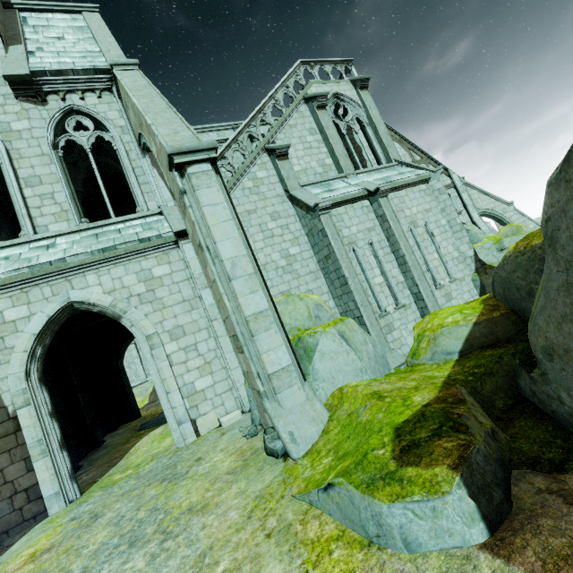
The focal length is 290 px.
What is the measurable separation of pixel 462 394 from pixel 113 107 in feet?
43.6

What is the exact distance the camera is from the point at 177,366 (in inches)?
330

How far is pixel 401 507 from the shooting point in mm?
2367

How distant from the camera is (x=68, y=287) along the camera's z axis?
7.94 metres

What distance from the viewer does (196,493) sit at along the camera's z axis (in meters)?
4.82

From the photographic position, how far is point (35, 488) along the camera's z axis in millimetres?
6793

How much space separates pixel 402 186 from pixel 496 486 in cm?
1325

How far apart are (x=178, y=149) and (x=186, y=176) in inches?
18.4

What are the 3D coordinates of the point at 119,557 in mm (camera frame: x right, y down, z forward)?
(-2297, 3726, 3941)

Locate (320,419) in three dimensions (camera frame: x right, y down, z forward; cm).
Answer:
(58, 225, 484)

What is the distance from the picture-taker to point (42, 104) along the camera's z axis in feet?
31.2

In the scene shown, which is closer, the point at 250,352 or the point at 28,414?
the point at 250,352

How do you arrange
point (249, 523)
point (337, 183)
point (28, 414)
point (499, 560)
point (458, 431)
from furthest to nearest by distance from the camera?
point (337, 183) → point (28, 414) → point (249, 523) → point (458, 431) → point (499, 560)

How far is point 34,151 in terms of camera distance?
9117 millimetres

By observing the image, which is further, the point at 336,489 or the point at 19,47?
the point at 19,47

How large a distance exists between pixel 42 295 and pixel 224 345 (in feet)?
16.4

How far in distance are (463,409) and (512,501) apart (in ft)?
3.14

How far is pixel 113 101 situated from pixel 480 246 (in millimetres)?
17233

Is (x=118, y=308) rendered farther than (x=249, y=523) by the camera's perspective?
Yes

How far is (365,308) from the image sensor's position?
35.3ft

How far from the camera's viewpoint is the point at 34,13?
40.3 ft

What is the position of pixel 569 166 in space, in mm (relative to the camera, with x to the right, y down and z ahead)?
(2330, -990, 2355)

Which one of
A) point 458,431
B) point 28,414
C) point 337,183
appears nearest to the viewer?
point 458,431
